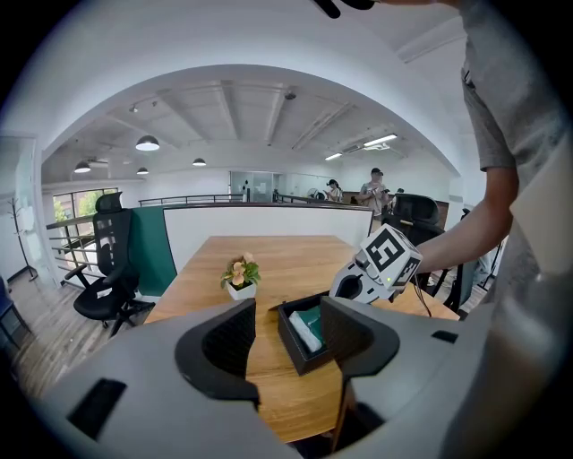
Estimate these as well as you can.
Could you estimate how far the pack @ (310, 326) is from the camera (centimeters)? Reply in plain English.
The distance between the lens and the pack @ (310, 326) is 21.0 centimeters.

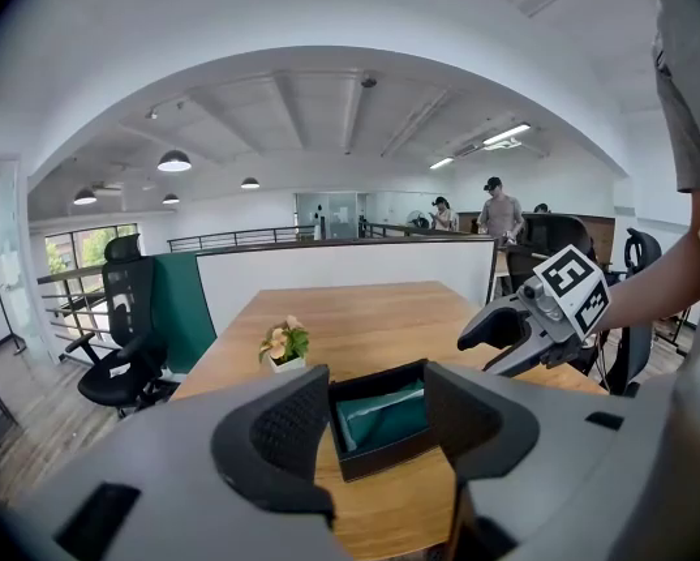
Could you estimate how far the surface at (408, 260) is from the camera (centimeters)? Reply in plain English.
The distance between the lens and the surface at (408, 260) is 105.6 centimeters.

